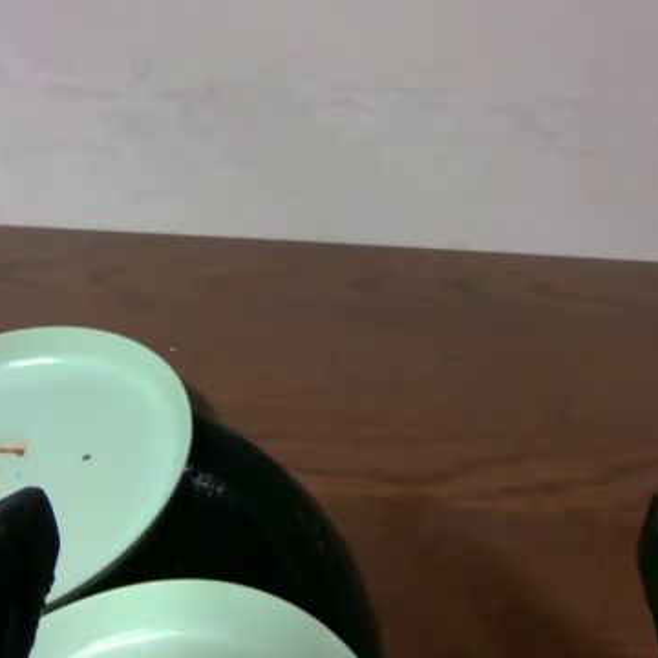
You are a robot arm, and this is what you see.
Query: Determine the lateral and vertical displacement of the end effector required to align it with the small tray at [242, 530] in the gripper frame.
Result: 1.9 inches to the left and 5.5 inches down
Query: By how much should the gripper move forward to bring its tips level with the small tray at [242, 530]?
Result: 5.9 inches
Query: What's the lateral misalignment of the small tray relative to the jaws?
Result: 1.9 inches to the left
